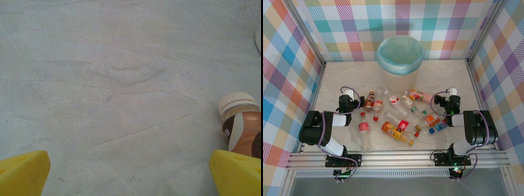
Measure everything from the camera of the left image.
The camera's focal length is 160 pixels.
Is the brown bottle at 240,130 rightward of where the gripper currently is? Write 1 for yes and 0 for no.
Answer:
1
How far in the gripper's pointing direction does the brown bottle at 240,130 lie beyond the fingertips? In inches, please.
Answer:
1.4 inches
